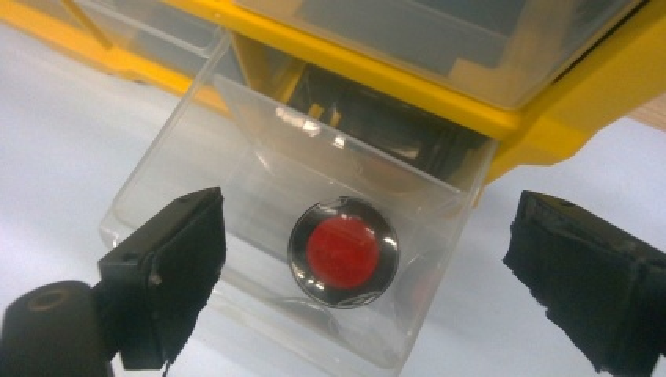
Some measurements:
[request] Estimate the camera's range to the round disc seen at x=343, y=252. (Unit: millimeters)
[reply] Somewhere near 190mm.
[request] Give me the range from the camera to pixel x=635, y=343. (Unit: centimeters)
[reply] 6.2cm from the camera.
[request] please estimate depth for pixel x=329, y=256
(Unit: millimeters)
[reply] Roughly 189mm from the viewpoint.
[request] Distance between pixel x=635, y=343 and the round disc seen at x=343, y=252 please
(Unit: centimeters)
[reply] It's about 13.7cm.
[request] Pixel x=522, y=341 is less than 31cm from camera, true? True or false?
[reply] True.
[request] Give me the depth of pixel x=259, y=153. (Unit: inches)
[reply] It's roughly 9.5in from the lens.
